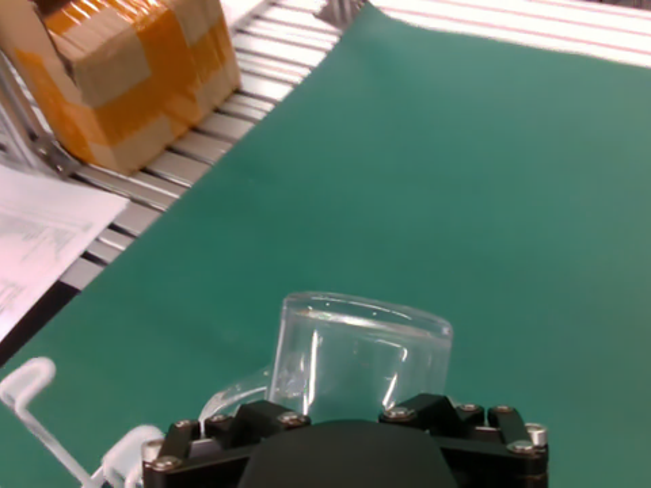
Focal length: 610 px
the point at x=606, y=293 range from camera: 19.0 inches
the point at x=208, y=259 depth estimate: 22.3 inches
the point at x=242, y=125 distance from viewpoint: 27.9 inches
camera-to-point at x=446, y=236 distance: 21.6 inches
